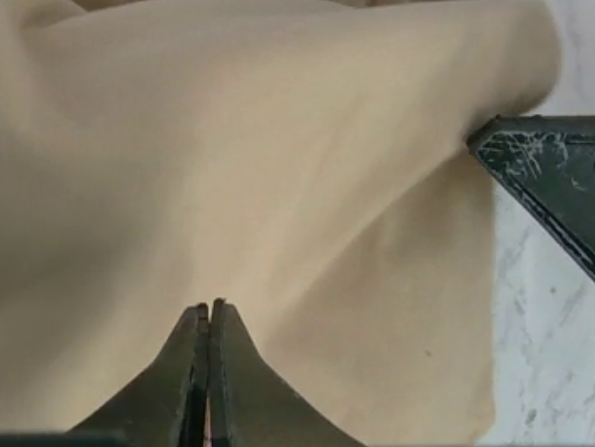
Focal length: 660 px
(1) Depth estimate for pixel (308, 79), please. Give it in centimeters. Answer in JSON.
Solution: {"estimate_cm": 17.2}
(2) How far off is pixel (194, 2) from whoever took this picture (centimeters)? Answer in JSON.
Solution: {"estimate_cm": 17.6}
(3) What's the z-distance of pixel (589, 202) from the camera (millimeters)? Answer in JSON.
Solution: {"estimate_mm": 219}
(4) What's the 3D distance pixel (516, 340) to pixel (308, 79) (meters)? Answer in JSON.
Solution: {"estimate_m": 0.286}
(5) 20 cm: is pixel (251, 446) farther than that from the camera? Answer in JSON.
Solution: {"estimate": false}
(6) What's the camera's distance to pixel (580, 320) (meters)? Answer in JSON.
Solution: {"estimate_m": 0.461}
